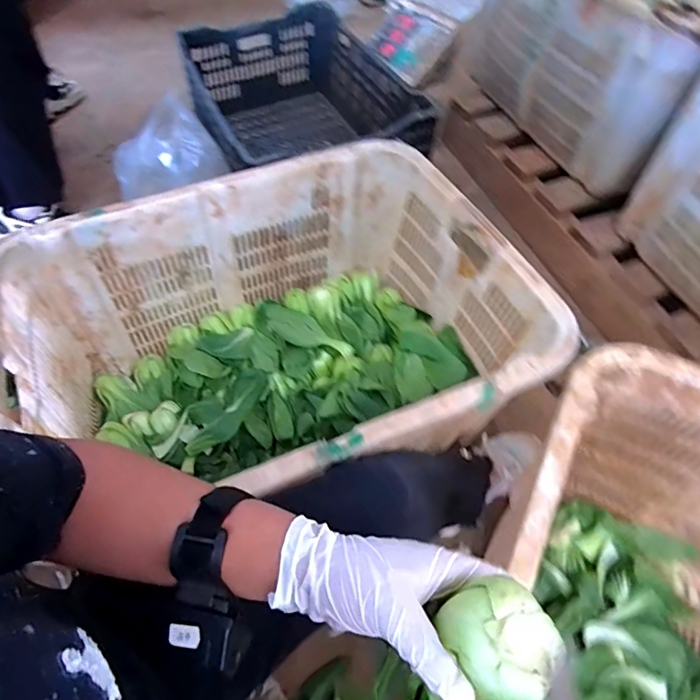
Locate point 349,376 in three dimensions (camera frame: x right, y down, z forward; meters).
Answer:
(-0.004, 0.044, 0.831)

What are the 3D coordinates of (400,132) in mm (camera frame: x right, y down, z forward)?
(92, -412, 943)

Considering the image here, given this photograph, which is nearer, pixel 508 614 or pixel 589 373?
pixel 508 614

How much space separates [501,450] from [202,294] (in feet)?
1.915

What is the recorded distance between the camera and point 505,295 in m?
0.712

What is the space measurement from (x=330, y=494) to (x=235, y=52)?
1.213 m

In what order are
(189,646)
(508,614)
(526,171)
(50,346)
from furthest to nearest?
(526,171) → (50,346) → (189,646) → (508,614)

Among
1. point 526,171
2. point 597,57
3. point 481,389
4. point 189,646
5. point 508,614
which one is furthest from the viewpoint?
point 526,171

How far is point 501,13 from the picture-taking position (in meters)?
1.181

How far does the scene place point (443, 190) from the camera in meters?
0.752

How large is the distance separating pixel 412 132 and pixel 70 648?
0.956 m

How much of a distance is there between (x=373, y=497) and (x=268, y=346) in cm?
48.1

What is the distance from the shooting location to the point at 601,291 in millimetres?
1007

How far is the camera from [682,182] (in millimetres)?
878

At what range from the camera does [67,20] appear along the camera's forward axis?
5.446ft

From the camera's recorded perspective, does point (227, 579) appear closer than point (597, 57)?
Yes

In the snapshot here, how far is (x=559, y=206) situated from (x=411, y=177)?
1.485 ft

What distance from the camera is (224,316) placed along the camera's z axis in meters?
0.919

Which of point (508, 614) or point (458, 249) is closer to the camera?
point (508, 614)

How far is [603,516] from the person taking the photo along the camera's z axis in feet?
2.589

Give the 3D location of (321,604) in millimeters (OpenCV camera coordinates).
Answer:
(-17, 147, 279)

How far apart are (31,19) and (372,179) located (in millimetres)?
1522

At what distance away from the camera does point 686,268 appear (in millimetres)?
915
